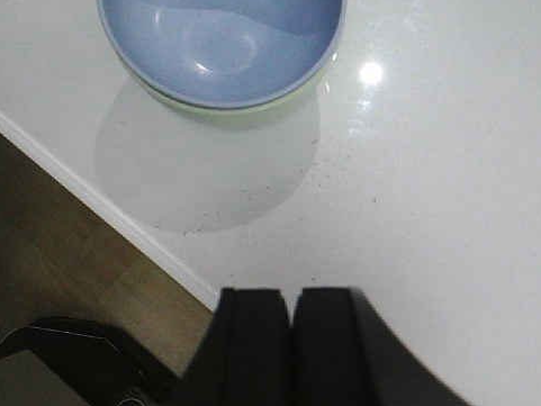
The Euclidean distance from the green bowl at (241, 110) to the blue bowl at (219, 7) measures 102 mm.
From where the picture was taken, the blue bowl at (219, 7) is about 354 mm away.
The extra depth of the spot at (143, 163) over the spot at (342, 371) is 256 mm.
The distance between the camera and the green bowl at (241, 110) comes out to 290 mm.
